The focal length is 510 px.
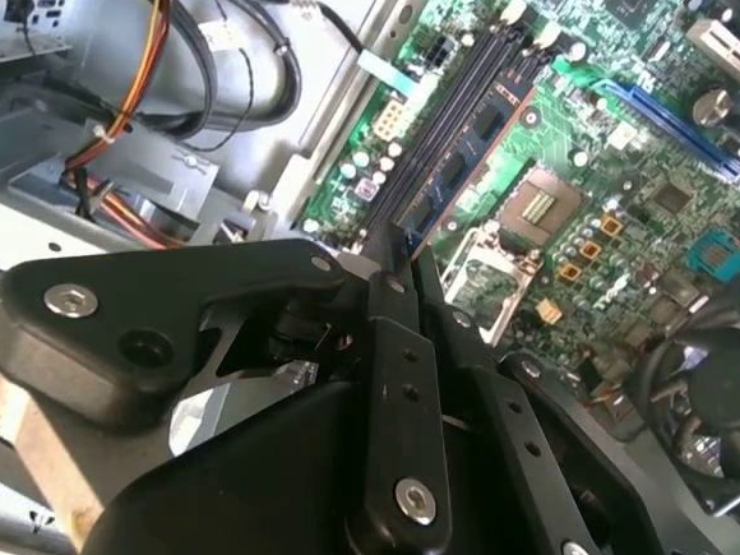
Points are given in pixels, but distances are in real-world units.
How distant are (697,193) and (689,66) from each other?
0.249 feet

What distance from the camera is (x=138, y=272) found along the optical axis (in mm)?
81

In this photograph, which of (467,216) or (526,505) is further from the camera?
(467,216)

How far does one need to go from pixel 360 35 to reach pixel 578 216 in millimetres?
164

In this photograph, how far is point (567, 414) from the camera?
0.103 metres

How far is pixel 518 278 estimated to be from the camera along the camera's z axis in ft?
1.035

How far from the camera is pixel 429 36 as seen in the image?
0.251 metres

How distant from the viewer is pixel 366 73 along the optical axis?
0.877 ft

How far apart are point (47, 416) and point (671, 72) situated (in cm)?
30.8

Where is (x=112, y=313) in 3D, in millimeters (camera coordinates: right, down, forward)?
(-36, 5, 72)

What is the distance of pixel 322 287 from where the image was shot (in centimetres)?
10.7

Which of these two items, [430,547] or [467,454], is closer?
[430,547]

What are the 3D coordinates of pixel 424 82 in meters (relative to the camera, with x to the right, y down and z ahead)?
(0.028, -0.100, 0.256)

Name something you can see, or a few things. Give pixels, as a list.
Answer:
- ram (454, 169)

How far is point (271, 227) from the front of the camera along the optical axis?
29.0 cm

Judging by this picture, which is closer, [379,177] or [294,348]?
[294,348]

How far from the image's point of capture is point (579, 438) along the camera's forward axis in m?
0.097

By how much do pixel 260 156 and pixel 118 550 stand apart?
265 mm
